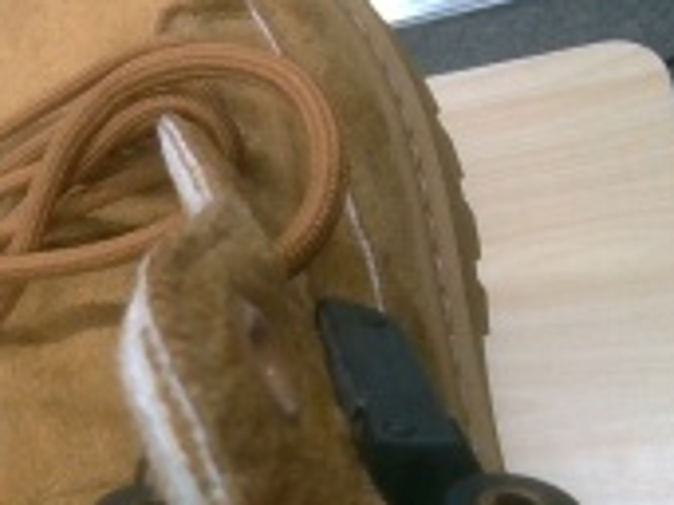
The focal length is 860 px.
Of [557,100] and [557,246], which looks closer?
[557,246]

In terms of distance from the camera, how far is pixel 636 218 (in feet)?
1.30

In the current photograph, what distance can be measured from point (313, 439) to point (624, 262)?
0.34 m

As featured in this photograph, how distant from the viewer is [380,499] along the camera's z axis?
0.258ft

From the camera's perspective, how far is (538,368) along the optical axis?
1.224 ft

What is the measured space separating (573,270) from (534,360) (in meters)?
0.04

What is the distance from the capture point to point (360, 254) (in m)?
0.14

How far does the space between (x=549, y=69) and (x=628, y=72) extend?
1.38 inches

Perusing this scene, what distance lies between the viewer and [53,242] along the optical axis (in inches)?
6.09

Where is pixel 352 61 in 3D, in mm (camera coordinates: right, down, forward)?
(2, -37, 173)

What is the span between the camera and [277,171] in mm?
150

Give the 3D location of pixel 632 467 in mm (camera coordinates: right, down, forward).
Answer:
(114, 85, 349)

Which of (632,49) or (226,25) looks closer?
(226,25)

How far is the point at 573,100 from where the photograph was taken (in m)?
0.43

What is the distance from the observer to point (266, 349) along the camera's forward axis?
0.08 meters

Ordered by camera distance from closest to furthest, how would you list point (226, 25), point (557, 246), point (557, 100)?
point (226, 25)
point (557, 246)
point (557, 100)

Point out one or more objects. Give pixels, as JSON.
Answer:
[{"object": "held boot", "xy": [167, 234]}]
